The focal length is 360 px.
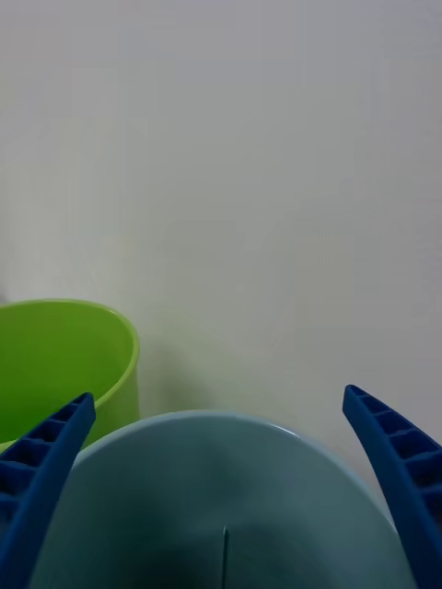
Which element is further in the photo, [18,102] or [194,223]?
[18,102]

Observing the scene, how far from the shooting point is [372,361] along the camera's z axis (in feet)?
0.80

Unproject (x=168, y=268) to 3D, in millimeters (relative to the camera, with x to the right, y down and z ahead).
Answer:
(-47, -28, 352)

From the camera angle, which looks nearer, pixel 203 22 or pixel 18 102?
pixel 203 22

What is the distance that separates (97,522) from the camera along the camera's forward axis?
18.3cm

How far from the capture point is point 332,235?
9.11 inches

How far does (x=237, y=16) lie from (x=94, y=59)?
164mm

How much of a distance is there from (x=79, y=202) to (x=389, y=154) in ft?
1.12

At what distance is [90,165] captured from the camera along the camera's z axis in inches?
15.02

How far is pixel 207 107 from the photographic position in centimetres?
26.1

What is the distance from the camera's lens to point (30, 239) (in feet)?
1.77

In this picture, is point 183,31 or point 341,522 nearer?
point 341,522

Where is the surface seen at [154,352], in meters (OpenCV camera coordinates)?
(-0.072, 0.063, 0.417)

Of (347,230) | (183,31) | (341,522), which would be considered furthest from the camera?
(183,31)

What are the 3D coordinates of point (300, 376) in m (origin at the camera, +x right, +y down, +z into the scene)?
(0.067, 0.064, 0.289)

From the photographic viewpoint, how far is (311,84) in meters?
0.21

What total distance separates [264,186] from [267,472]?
0.18 m

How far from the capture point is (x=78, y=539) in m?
0.17

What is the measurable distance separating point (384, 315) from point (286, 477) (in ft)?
0.38

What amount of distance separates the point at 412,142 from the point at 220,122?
0.13 metres

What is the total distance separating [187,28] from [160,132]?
0.07 meters

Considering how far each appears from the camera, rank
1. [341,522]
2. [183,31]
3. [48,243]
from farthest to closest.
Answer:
[48,243], [183,31], [341,522]

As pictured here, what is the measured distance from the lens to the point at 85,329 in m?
0.31
